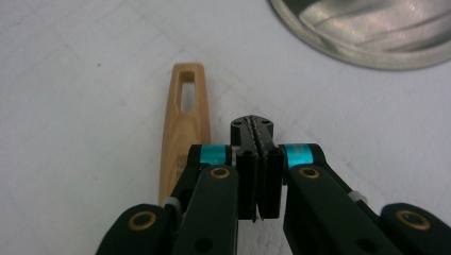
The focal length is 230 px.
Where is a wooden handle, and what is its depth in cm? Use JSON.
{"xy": [186, 124], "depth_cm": 9.7}
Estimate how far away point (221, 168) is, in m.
0.069
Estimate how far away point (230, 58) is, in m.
0.138
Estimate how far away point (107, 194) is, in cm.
11.3
